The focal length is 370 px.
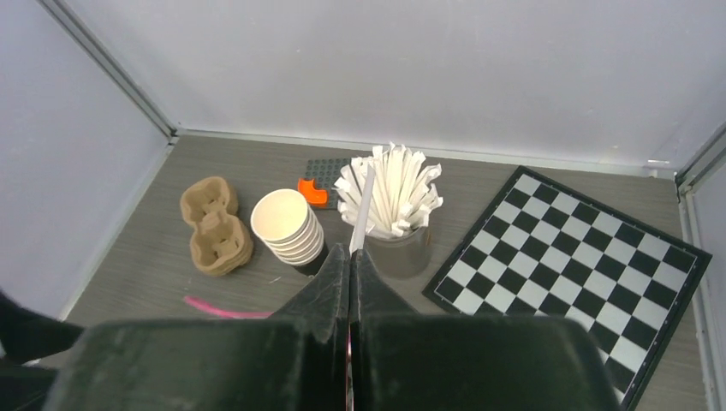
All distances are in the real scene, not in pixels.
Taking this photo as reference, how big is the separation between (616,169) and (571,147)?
0.094m

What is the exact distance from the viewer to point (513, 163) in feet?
2.424

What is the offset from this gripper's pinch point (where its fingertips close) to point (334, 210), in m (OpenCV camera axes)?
(-0.047, -0.018, 0.614)

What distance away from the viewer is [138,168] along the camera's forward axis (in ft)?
3.090

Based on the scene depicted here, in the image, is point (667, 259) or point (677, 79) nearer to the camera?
point (677, 79)

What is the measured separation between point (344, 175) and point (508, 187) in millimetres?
342

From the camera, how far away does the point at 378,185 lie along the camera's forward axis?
53.2 centimetres

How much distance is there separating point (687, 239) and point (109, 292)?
108.4 centimetres

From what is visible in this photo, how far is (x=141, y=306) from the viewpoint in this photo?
73.9 cm

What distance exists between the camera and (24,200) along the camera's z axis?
0.726 m

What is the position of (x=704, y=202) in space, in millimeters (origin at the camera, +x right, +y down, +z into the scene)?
(565, -13, 599)

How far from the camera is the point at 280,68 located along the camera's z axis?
727 millimetres

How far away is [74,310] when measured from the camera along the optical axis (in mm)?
768

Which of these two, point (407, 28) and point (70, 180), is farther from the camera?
point (70, 180)

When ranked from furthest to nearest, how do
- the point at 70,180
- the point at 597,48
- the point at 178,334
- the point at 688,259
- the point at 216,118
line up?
the point at 216,118 > the point at 70,180 > the point at 688,259 > the point at 597,48 > the point at 178,334

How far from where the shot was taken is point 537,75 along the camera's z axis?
1.917 feet

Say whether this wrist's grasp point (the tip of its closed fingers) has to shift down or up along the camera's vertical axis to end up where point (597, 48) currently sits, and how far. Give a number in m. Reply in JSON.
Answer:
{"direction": "up", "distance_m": 0.248}

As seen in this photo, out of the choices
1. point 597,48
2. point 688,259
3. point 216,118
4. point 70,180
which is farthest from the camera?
point 216,118

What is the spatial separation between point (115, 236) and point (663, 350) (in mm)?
1057

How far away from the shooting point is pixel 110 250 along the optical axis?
83.1 centimetres

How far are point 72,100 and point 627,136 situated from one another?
109.4 centimetres

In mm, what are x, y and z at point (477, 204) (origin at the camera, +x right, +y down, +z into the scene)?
(227, -11, 707)

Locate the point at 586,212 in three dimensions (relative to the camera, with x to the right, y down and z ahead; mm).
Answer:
(394, 5, 634)

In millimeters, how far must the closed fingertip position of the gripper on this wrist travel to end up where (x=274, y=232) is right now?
405

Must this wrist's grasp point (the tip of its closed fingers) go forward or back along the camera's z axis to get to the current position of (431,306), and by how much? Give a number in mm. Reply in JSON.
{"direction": "forward", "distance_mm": 475}

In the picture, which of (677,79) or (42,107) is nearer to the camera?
(677,79)

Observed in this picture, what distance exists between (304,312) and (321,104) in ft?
2.437
